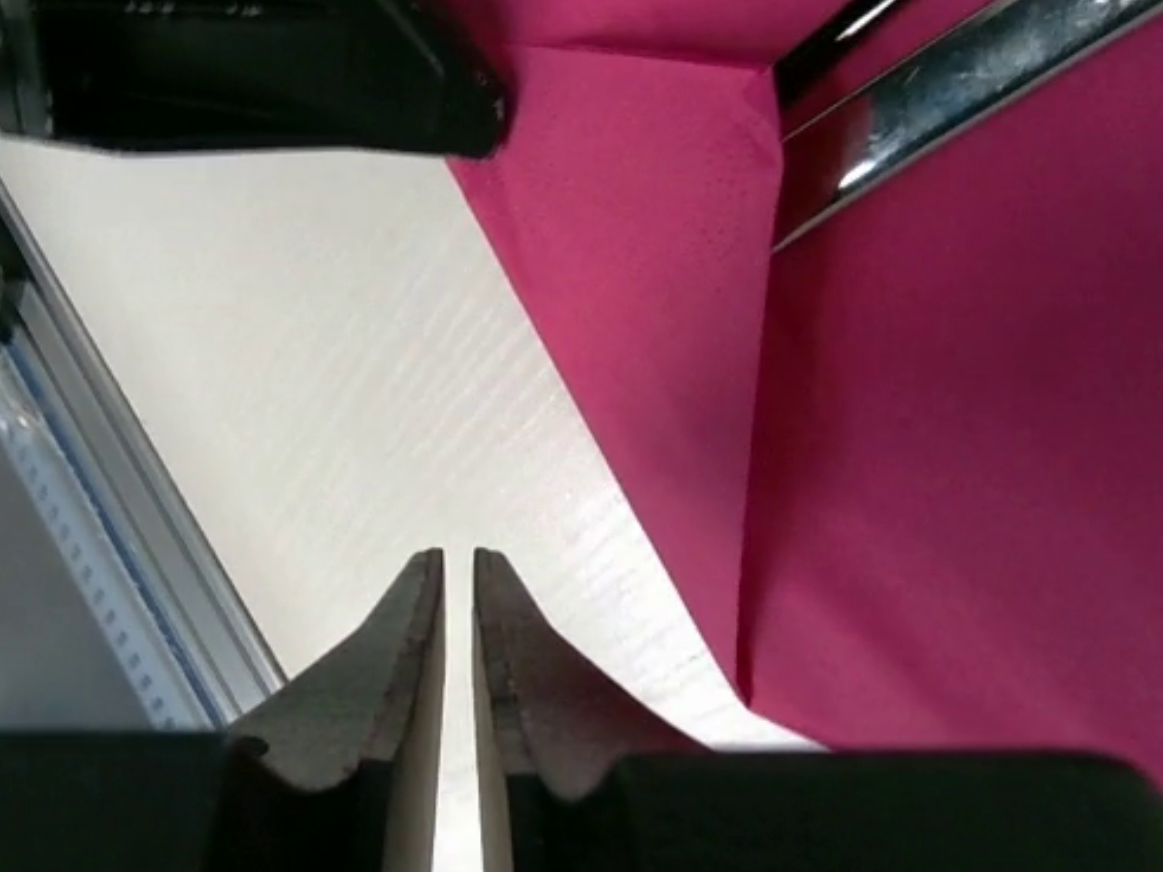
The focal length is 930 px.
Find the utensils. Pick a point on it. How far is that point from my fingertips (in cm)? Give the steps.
Where the fingertips would meet: pixel (456, 576), depth ≈ 14.9 cm
Utensils: pixel (996, 53), depth ≈ 11.9 cm
Ahead = object depth - fingertip depth = 11.9 - 14.9 = -3.0 cm
Right of the fingertips ≈ 7.0 cm
Down from the fingertips ≈ -7.1 cm
Distance = √(ahead² + right² + down²) = √((-3.0)² + 7.0² + (-7.1)²) = 10.4 cm
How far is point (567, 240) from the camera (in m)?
0.176
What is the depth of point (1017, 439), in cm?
13.2
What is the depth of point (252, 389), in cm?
27.5
